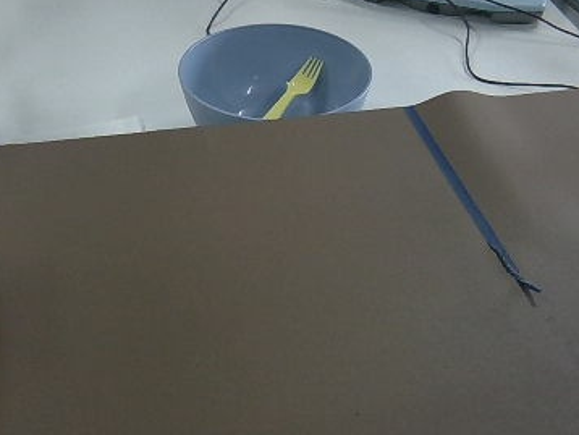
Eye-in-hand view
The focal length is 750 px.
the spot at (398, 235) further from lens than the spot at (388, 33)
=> Nope.
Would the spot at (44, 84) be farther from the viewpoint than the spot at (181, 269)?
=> Yep.
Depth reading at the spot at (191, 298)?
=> Around 0.510 m.
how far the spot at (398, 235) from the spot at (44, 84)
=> Around 0.538 m.
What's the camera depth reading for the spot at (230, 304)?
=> Around 0.507 m.
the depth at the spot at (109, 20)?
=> Around 1.036 m.
